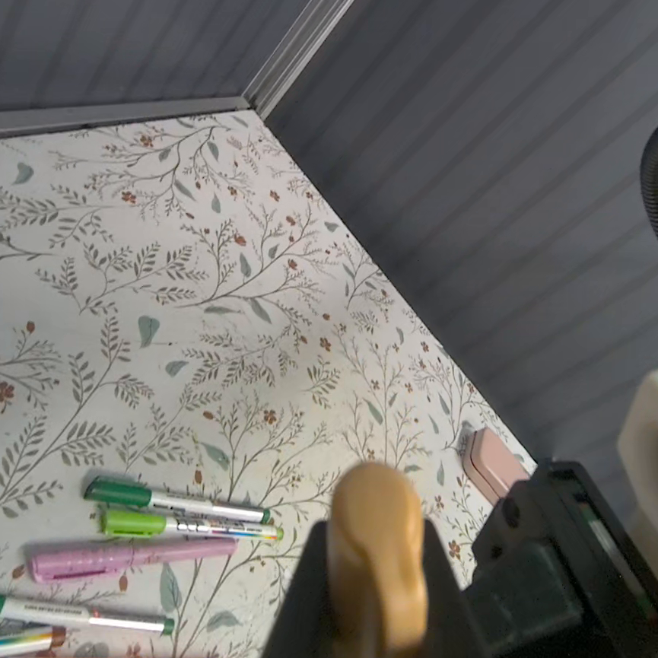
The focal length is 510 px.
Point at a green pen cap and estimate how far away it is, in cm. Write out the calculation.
Pixel: (106, 491)
Endpoints: (86, 487), (150, 497)
Apparent span = √((150 - 86)² + (497 - 487)²) = 65 px
Physical span ≈ 4.2 cm
Depth = focal length × physical span / apparent span = 510 × 4.2 / 65 = 33.0 cm
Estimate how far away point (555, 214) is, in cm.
72.4
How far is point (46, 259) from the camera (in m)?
0.417
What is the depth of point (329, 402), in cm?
54.5
